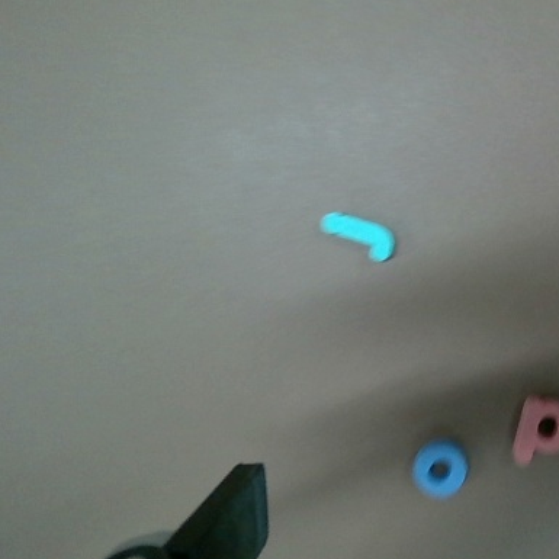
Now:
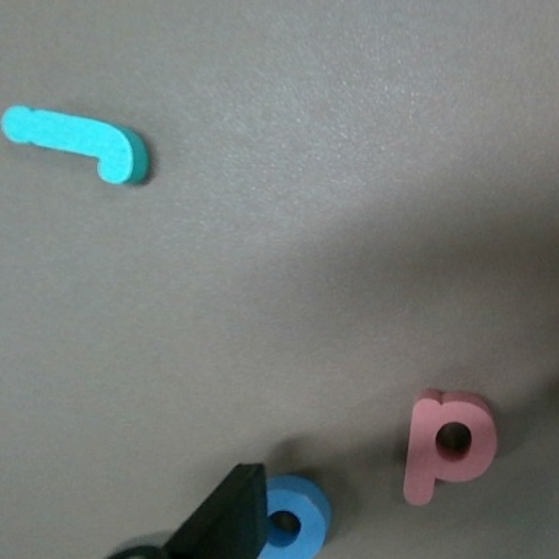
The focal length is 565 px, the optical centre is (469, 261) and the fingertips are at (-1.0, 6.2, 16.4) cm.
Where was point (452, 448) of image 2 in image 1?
[545, 432]
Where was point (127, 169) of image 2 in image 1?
[386, 253]
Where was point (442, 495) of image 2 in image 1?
[535, 460]
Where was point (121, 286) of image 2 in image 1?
[368, 318]
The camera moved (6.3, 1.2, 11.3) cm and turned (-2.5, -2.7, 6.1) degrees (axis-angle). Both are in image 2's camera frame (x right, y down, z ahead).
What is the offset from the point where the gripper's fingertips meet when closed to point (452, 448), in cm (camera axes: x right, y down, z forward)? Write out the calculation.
Match in image 1: (545, 432)
Lens distortion: small
Corrected for the turn = (545, 432) rotated by (2.5, 2.7, -6.1) degrees = (588, 396)
Disparity in x = 588 - 452 = 136 px
Pixels from centre = 588 - 469 = 119 px
Depth = (focal length · move right - pixels from centre · move ahead) / disparity = (565 · 6.3 - 119 · 11.3) / 136 = (3559.5 - 1344.7) / 136 = 2214.8 / 136 = 16.3 cm
Right of the camera = (x - centre x) · depth / focal length = (452 - 469) · 16.3 / 565 = -0.5 cm
Down from the camera = (y - centre y) · depth / focal length = (448 - 261) · 16.3 / 565 = 5.4 cm
Offset = (right, down, depth) - fingertips = (-0.5, 5.4, 16.3) - (-1.0, 6.2, 16.4) = (0.5, -0.8, -0.1) cm
If I closed now, would that point be between the fingertips? yes
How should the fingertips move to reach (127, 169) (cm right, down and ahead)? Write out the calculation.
Match in image 1: (386, 253)
Lens distortion: small
Corrected for the turn = (386, 253) rotated by (2.5, 2.7, -6.1) degrees = (411, 236)
Disparity in x = 411 - 127 = 284 px
Pixels from centre = 411 - 469 = -58 px
Depth = (focal length · move right - pixels from centre · move ahead) / disparity = (565 · 6.3 - (-58) · 11.3) / 284 = (3559.5 - (-655.4)) / 284 = 4214.9 / 284 = 14.8 cm
Right of the camera = (x - centre x) · depth / focal length = (127 - 469) · 14.8 / 565 = -9.0 cm
Down from the camera = (y - centre y) · depth / focal length = (169 - 261) · 14.8 / 565 = -2.4 cm
Offset = (right, down, depth) - fingertips = (-9.0, -2.4, 14.8) - (-1.0, 6.2, 16.4) = (-8.0, -8.6, -1.6) cm
If I closed now, would that point be between the fingertips? no
